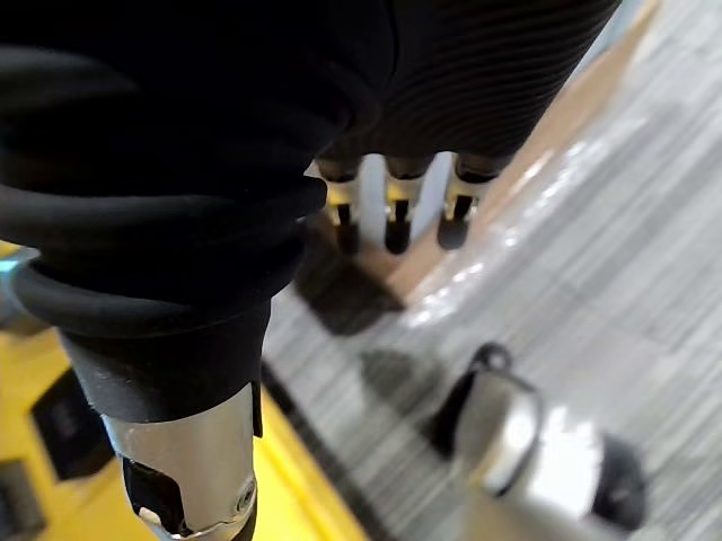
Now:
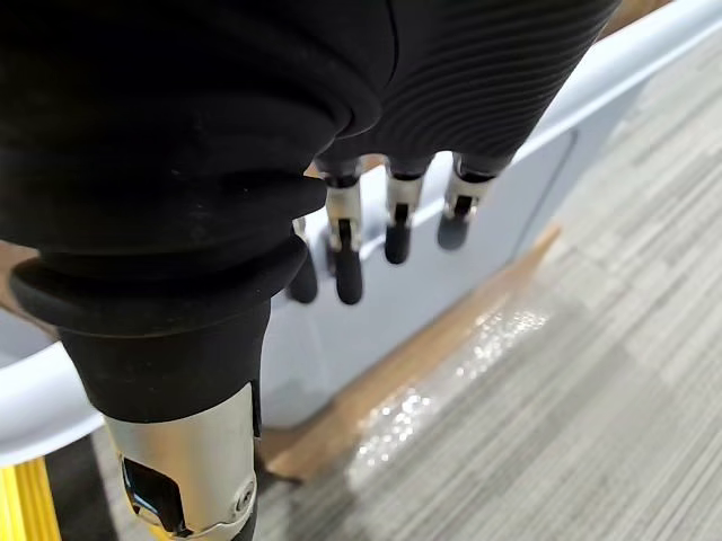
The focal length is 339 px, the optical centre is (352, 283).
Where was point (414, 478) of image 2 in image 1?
[509, 295]
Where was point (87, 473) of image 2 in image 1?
hidden
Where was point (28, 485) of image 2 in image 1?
hidden
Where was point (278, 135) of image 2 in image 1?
on the gripper
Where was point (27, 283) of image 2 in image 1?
on the gripper
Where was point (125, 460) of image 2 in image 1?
on the gripper
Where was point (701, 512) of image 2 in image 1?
out of view
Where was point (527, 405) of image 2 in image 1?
[622, 214]
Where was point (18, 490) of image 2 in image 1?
hidden
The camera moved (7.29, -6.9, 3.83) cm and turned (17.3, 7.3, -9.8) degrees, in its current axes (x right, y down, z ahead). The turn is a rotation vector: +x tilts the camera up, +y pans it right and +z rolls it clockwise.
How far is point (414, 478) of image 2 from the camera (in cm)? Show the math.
In image 1: (509, 295)
Lens distortion: small
Without the rotation = (509, 295) rotated by (-17.3, -7.3, 9.8) degrees = (455, 422)
Disparity in y = 422 - 478 = -56 px
Pixels from centre = 422 - 283 = 139 px
Depth = (focal length * move down - pixels from centre * move ahead) / disparity = (339 * (-6.9) - 139 * 3.83) / (-56) = (-2339.1 - 532.37) / (-56) = -2871.47 / (-56) = 51.3 cm
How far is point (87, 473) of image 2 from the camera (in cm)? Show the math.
In image 1: hidden, so can't triangulate
Estimated depth ~ 52.9 cm
